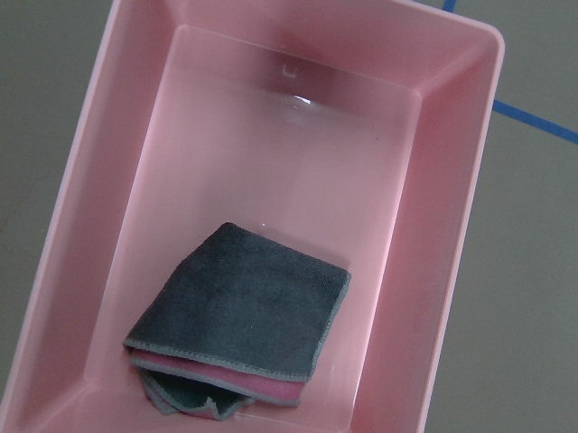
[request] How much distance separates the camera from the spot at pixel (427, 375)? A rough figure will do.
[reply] The distance between the camera and the spot at pixel (427, 375) comes out to 0.26 metres.
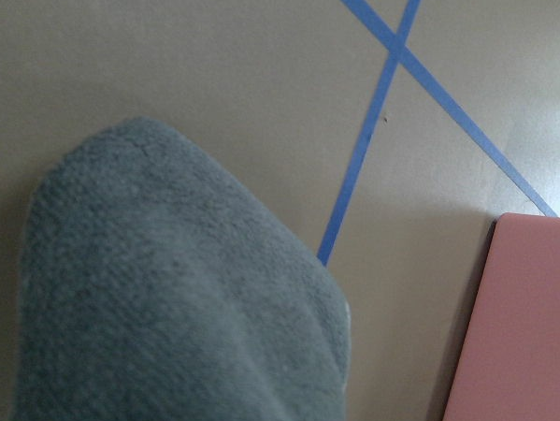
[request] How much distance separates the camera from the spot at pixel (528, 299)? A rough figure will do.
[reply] The distance between the camera and the spot at pixel (528, 299) comes out to 0.33 metres.
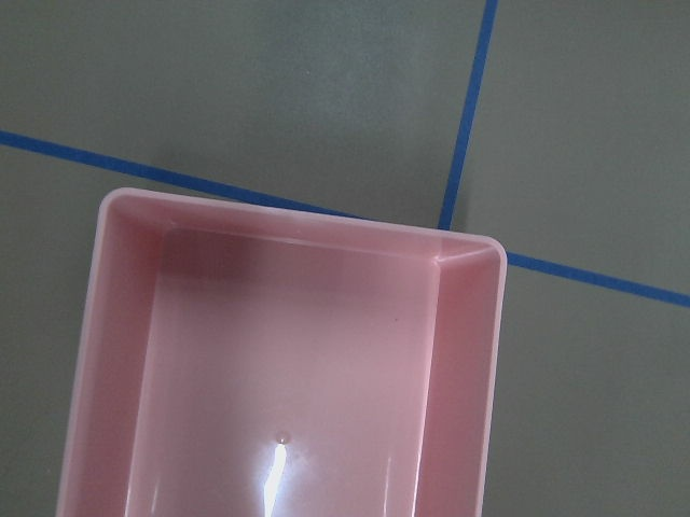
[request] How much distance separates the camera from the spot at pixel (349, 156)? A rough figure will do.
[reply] The distance between the camera and the spot at pixel (349, 156) comes out to 0.41 metres.
